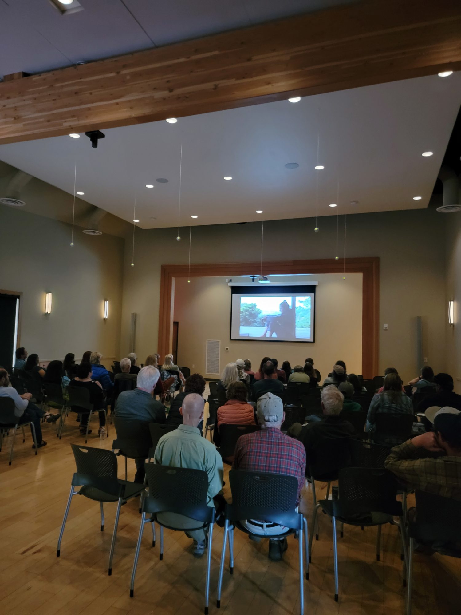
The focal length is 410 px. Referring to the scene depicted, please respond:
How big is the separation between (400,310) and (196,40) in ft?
26.8

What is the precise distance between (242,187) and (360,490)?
6.38 metres

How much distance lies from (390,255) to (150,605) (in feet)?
31.4

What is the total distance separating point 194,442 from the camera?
2.71 metres

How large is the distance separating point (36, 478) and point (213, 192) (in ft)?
19.4

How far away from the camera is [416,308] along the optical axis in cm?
1006

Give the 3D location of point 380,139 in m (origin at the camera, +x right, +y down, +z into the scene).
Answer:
(2.11, -2.36, 5.78)

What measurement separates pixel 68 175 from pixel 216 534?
6648 mm

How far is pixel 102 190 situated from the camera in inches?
328

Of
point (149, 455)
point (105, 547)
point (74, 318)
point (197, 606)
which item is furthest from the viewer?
point (74, 318)

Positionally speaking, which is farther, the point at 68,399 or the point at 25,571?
the point at 68,399

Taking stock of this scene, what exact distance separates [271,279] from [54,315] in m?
7.03

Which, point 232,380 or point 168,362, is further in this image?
point 168,362

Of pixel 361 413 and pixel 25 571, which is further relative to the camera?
pixel 361 413

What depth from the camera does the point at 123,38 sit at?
13.1ft

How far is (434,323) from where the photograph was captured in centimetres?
988

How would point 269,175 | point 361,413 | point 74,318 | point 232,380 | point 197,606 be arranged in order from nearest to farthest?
point 197,606 → point 361,413 → point 232,380 → point 269,175 → point 74,318

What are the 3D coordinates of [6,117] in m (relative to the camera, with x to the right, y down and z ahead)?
(-2.50, -2.12, 4.58)

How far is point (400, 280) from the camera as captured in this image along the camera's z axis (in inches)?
403

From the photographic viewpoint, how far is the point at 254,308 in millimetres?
14086

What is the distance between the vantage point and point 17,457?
16.8 ft

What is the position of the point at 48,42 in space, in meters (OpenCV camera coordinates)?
(-1.81, -2.63, 4.07)

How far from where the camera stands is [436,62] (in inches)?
125
